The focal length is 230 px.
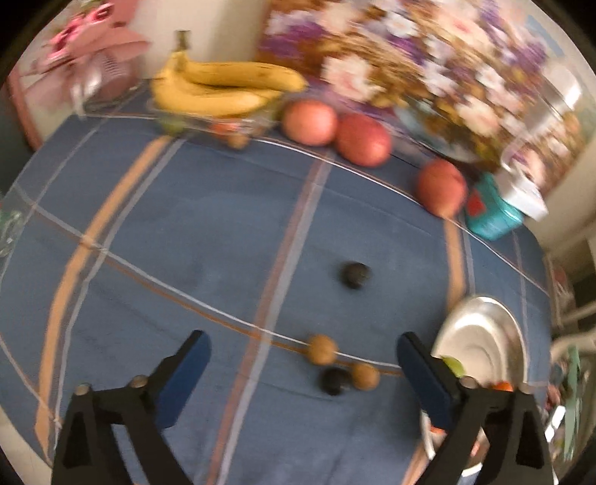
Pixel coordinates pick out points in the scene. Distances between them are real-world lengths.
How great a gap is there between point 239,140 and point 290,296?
0.198 m

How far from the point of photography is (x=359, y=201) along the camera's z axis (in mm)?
271

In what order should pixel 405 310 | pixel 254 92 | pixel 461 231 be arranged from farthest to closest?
pixel 461 231
pixel 254 92
pixel 405 310

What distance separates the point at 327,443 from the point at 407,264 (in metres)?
0.203

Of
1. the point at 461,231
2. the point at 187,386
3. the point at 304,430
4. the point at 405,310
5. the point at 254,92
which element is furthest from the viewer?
the point at 461,231

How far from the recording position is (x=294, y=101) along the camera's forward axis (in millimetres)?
274

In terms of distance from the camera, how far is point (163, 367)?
0.067m

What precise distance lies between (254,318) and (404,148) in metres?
0.329

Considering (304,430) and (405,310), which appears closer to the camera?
(304,430)

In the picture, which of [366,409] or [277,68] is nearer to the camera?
[366,409]

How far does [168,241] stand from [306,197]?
0.156 meters

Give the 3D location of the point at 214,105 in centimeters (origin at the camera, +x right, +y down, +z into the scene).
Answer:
(-9.8, -16.4, 23.0)

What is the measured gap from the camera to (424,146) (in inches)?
12.24

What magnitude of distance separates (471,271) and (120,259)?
0.430 metres

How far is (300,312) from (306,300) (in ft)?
0.041

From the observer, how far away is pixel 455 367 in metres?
0.167

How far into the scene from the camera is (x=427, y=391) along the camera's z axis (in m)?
0.067

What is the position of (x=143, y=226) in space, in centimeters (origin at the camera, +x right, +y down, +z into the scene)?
(-16.4, -2.1, 21.0)

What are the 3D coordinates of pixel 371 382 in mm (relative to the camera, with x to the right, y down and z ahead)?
(64, 119, 167)

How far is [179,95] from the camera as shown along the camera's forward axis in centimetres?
22.5

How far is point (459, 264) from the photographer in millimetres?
256

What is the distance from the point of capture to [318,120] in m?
0.271

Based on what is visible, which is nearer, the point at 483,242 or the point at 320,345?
the point at 320,345
